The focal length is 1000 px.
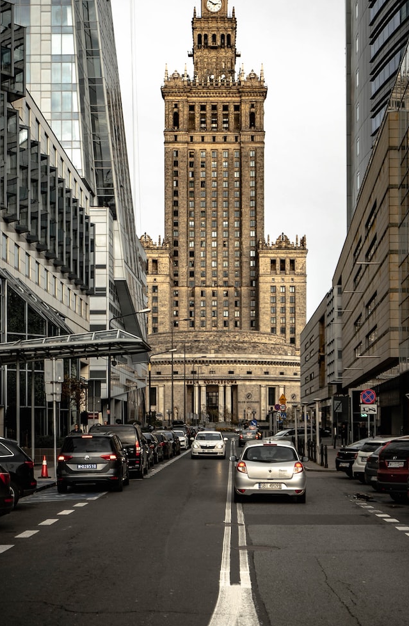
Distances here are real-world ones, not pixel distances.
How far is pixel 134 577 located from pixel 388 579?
2879mm

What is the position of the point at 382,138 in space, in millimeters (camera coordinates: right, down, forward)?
(9061, -8879, 50290)

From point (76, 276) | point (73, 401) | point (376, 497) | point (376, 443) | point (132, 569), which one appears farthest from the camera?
point (76, 276)

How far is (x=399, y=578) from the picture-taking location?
11472 millimetres

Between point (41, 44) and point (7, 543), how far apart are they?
6629 centimetres

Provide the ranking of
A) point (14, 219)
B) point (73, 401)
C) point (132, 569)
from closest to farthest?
point (132, 569) → point (14, 219) → point (73, 401)

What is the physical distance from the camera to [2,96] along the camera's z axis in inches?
1827

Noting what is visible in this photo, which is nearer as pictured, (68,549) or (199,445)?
(68,549)

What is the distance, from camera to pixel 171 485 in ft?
96.0

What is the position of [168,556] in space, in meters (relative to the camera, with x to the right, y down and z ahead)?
(-0.48, 3.20, 13.30)

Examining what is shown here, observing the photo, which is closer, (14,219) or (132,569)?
(132,569)

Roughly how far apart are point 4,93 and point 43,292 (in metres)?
14.9

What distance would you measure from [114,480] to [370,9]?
62301 mm

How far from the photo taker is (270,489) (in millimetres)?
21675

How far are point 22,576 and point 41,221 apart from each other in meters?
46.3

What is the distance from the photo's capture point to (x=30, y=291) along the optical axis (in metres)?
47.0

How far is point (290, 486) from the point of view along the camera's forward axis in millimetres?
21693

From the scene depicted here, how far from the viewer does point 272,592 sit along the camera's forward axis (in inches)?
416

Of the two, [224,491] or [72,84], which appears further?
[72,84]

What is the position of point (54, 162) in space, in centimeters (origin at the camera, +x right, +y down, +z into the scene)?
(-965, -963, 6391)

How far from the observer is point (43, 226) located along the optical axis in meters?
57.0

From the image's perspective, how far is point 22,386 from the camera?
47.6 meters

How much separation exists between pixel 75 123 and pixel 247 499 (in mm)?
57966
